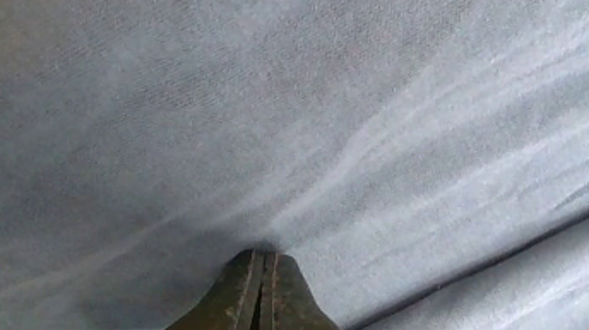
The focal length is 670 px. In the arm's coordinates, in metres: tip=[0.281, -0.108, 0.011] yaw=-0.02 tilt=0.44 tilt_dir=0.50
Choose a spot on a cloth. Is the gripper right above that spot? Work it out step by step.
Cloth: pixel (475, 43)
Spot straight below the gripper: (261, 257)
Error right in the picture ≈ 0.045 m
Error up in the picture ≈ 0.046 m
Picture right, in the arm's axes = (cos(yaw), sin(yaw)) = (cos(-0.02), sin(-0.02)) = (1.000, -0.020)
Picture up, in the arm's axes = (-sin(yaw), cos(yaw)) = (0.020, 1.000)
Move = error right × picture right + error up × picture up = 0.045 × (1.000, -0.020) + 0.046 × (0.020, 1.000) = (0.046, 0.045) m
New position = tip + move = (0.281, -0.108) + (0.046, 0.045) = (0.327, -0.063) m
Distance to move = √(0.046² + 0.045²) = 0.064 m
Lined up (within 0.02 m)? 0.064 ≥ 0.02, so no
